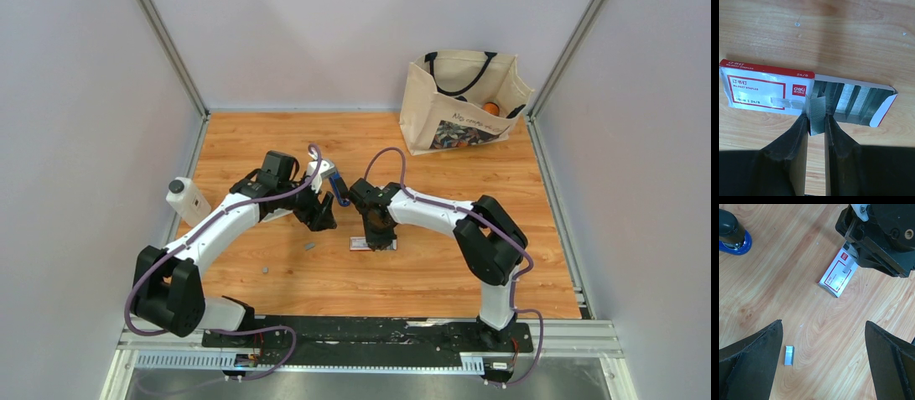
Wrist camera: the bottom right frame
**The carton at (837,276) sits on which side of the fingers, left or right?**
right

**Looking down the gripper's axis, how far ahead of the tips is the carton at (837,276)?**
about 12.1 cm

